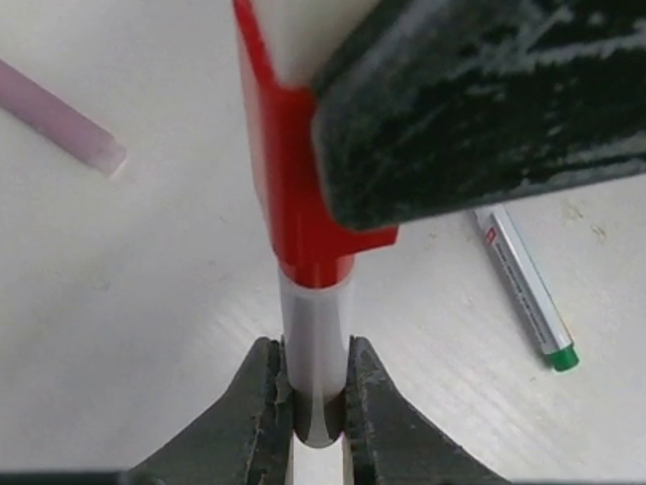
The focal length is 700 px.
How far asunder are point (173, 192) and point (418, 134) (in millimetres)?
183

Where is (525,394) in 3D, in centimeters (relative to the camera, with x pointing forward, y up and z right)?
(23.5, -5.2, 7.0)

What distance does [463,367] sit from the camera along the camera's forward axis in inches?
9.13

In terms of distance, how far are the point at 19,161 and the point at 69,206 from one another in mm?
20

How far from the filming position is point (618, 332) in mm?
245

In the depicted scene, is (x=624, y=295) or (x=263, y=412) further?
(x=624, y=295)

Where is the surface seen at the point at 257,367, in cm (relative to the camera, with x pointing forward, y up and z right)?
(11.8, -2.1, -1.1)

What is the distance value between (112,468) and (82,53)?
0.426 ft

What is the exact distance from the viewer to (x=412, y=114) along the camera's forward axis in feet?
0.154

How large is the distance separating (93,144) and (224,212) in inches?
1.77

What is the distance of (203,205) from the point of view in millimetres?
223

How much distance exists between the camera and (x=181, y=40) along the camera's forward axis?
9.04 inches

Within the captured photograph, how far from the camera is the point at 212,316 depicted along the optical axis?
219 millimetres

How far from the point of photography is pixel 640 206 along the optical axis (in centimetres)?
25.4

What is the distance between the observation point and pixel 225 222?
224 mm

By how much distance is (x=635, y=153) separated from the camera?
4.7 centimetres

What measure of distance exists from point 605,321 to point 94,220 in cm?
17.7

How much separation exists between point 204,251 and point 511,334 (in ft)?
0.353

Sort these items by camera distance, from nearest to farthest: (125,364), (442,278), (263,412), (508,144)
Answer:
(508,144) → (263,412) → (125,364) → (442,278)

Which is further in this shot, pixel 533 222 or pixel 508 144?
pixel 533 222

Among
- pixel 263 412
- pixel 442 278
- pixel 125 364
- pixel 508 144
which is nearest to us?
pixel 508 144

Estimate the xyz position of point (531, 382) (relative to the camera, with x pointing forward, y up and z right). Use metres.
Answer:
(0.236, -0.048, 0.072)

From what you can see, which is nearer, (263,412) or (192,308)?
(263,412)
